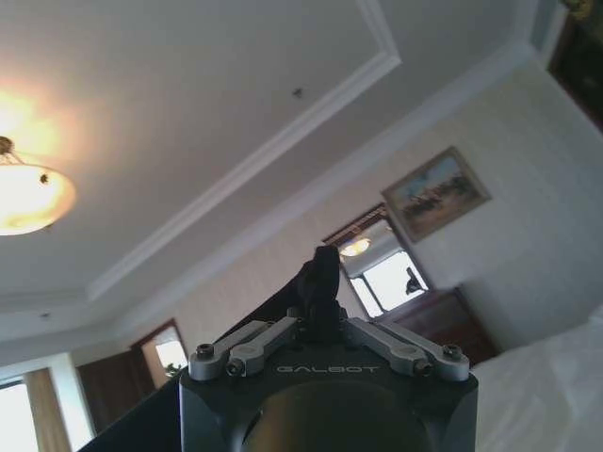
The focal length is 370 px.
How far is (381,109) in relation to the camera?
3.301 m

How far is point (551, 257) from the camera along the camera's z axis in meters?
3.079

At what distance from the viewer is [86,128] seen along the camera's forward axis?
81.34 inches

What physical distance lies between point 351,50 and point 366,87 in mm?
323

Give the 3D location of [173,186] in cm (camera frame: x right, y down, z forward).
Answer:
(-101.3, -35.0, 303.6)

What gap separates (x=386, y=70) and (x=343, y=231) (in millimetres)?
1618

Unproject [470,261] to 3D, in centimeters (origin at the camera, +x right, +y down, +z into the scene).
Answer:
(158.2, 29.1, 334.8)

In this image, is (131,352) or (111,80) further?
(131,352)

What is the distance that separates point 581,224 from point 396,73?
1961 mm

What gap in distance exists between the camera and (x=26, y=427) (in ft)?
14.458

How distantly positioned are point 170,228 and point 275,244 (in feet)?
3.975

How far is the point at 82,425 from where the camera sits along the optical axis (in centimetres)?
423.5

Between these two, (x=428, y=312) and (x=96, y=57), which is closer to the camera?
(x=96, y=57)

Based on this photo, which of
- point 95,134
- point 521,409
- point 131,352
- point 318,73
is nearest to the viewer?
point 521,409

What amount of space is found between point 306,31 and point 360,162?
1.791 metres

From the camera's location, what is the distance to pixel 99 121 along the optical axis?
2063mm

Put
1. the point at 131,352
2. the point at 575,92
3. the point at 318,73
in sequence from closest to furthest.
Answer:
the point at 318,73 < the point at 575,92 < the point at 131,352

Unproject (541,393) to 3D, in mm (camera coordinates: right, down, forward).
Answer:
(647, 434, 968)

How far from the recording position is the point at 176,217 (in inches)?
137.67

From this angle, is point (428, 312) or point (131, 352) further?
point (131, 352)

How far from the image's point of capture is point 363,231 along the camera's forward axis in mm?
3778

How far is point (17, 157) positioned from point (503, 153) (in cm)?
364.2

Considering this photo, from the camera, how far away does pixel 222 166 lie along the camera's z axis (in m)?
3.110
